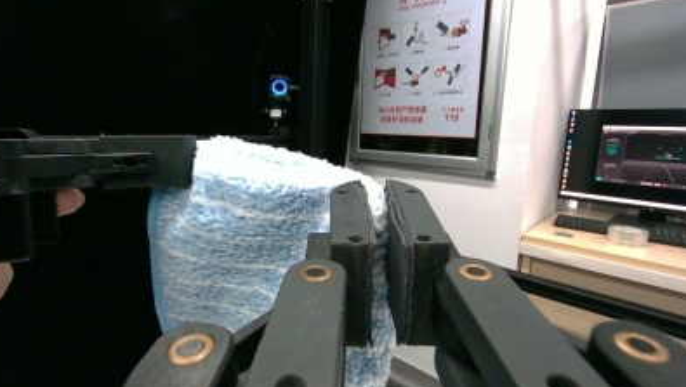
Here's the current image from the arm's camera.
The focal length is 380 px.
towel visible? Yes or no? Yes
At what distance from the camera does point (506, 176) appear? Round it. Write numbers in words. Four feet
